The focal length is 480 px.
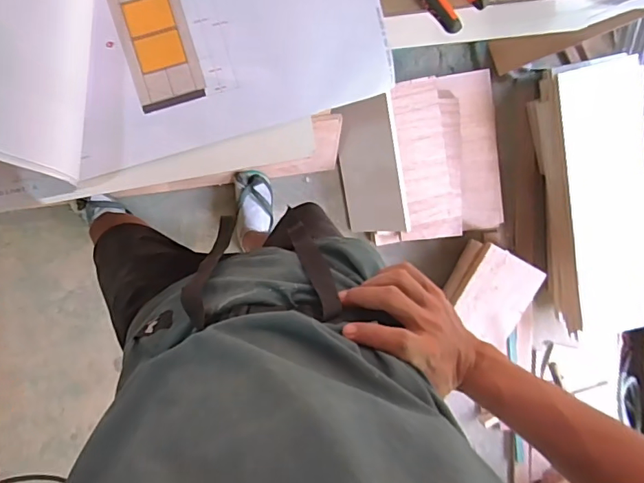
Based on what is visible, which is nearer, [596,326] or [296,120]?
[296,120]

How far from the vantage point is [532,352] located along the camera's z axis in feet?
5.602

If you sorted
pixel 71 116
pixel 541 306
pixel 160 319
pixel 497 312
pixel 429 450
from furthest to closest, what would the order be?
pixel 541 306 → pixel 497 312 → pixel 160 319 → pixel 71 116 → pixel 429 450

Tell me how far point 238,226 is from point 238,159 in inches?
33.75

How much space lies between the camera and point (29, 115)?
16.42 inches

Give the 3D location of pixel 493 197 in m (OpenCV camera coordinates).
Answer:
(0.519, -0.140, 1.536)

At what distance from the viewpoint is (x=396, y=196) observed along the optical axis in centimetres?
136.0

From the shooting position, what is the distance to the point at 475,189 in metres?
1.536

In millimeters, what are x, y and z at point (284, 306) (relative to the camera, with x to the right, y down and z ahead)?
(-36, 58, 438)

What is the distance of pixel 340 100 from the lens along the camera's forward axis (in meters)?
0.519

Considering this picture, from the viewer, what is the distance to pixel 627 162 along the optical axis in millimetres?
1510

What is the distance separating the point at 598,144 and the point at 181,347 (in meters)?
1.500

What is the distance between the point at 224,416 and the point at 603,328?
1717 millimetres

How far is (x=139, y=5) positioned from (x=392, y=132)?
938 mm

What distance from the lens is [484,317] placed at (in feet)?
4.754

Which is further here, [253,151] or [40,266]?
[40,266]

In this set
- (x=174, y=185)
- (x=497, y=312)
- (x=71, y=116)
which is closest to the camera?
(x=71, y=116)

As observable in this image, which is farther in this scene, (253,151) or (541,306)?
(541,306)

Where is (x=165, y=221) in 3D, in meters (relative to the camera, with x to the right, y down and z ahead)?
(-0.476, -0.062, 1.409)

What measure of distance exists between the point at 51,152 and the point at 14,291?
1.221 meters

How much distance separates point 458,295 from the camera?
145.8cm

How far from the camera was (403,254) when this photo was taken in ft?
4.956

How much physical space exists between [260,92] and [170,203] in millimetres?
972
